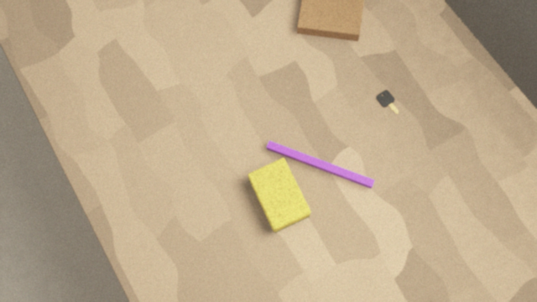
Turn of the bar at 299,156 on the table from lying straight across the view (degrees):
22
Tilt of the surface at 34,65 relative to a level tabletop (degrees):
0
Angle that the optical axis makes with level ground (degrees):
72
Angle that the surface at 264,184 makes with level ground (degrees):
0
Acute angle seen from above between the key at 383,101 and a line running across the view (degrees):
57
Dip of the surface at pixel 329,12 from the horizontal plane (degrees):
0
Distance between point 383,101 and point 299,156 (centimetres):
18
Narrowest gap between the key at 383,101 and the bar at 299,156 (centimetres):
13
